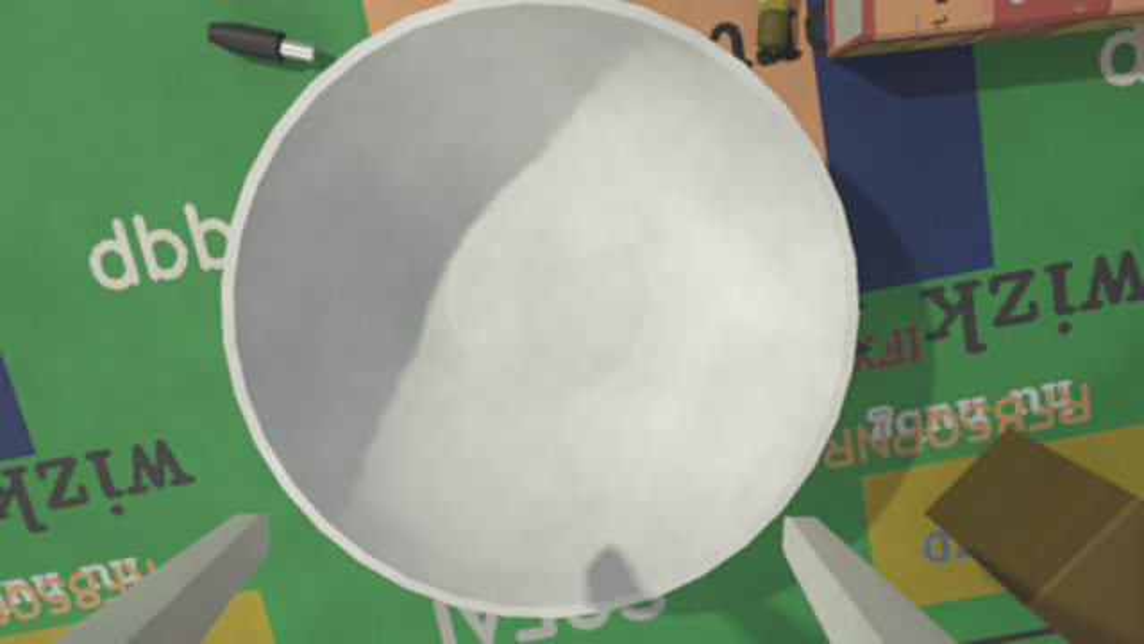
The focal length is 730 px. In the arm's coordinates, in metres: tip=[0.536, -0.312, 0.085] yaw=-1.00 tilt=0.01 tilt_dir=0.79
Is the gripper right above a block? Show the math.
Block: at (1051, 539)
Going straight down, the gripper lands at: (547, 374)
Error right in the picture ≈ 0.141 m
Error up in the picture ≈ -0.034 m
Picture right, in the arm's axes = (cos(yaw), sin(yaw)) = (cos(-1.00), sin(-1.00)) = (0.540, -0.841)
Picture up, in the arm's axes = (-sin(yaw), cos(yaw)) = (0.841, 0.540)
Move = error right · picture right + error up · picture up = 0.141 · (0.540, -0.841) + (-0.034) · (0.841, 0.540) = (0.048, -0.137) m
Target = tip + move = (0.536, -0.312) + (0.048, -0.137) = (0.584, -0.449) m
Length of the move = √(0.048² + (-0.137)²) = 0.145 m
Lined up (within 0.02 m)? 0.145 ≥ 0.02, so no
